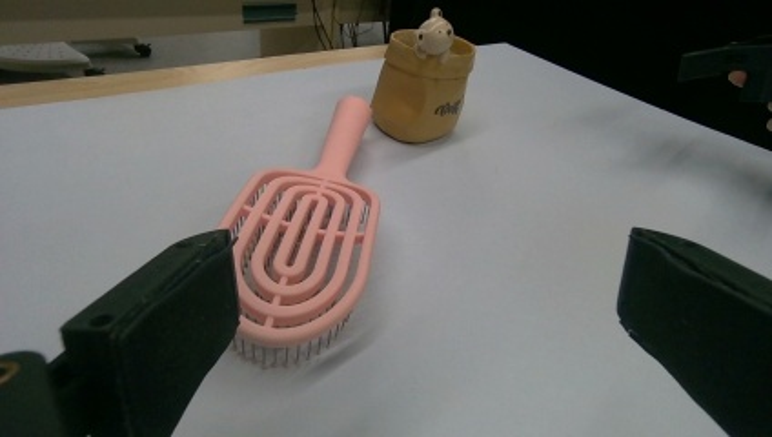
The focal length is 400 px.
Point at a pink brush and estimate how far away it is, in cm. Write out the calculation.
Pixel: (301, 217)
Edge pixels: (240, 236), (376, 225)
Apparent size = √((376 - 240)² + (236 - 225)²) = 136 px
Real size ≈ 6.6 cm
Depth = focal length × real size / apparent size = 400 × 6.6 / 136 = 19.4 cm
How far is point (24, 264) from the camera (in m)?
0.195
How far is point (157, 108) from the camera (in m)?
0.330
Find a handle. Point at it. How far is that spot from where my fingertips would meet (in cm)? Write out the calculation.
Where the fingertips would meet: at (420, 244), depth ≈ 11.4 cm
Handle: at (350, 122), depth ≈ 29.7 cm
Forward = object depth - fingertip depth = 29.7 - 11.4 = 18.3 cm
Right of the fingertips ≈ -3.7 cm
Down from the fingertips ≈ -8.0 cm
Total distance = √(forward² + right² + down²) = √(18.3² + (-3.7)² + (-8.0)²) = 20.3 cm
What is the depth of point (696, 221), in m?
0.327
